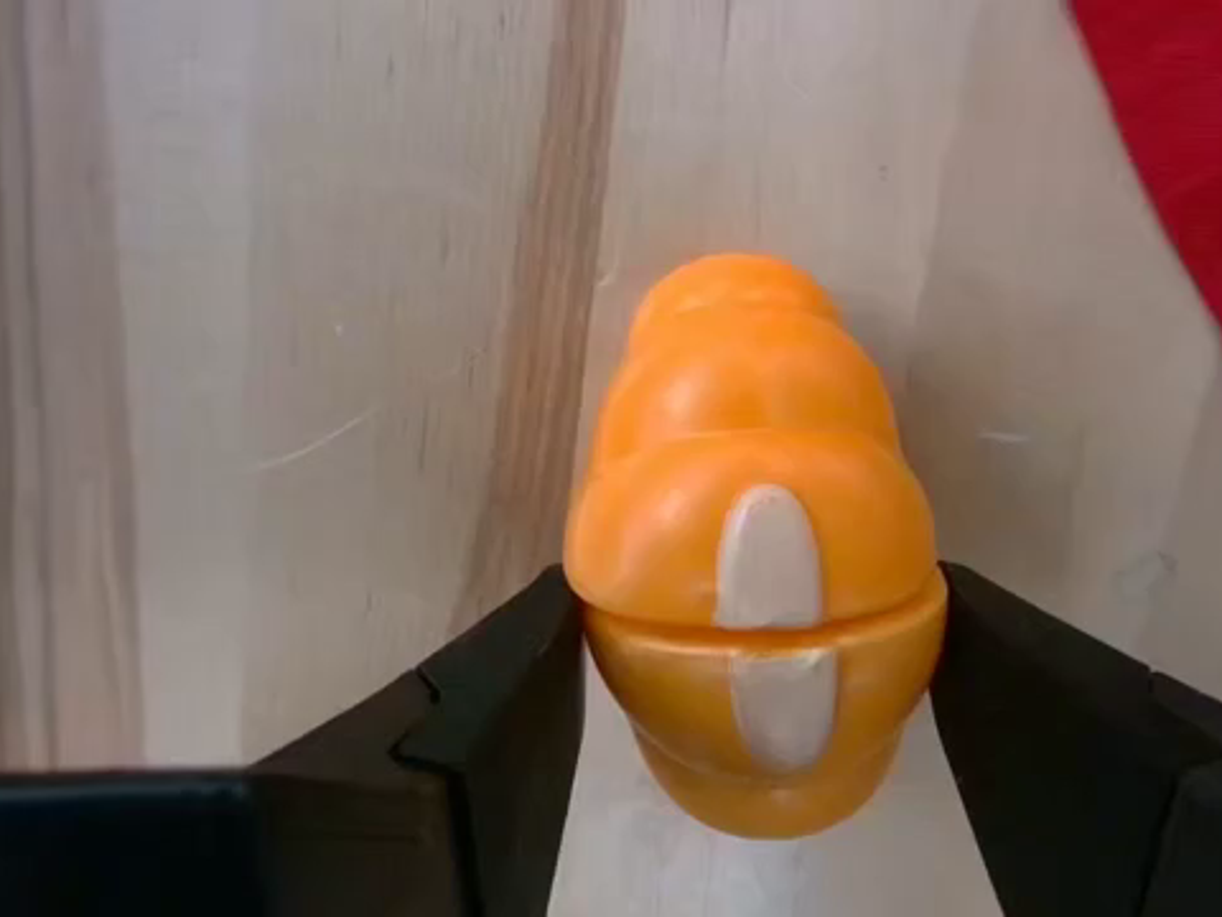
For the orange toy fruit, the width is 3.8cm.
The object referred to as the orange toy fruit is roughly 6.6cm long.
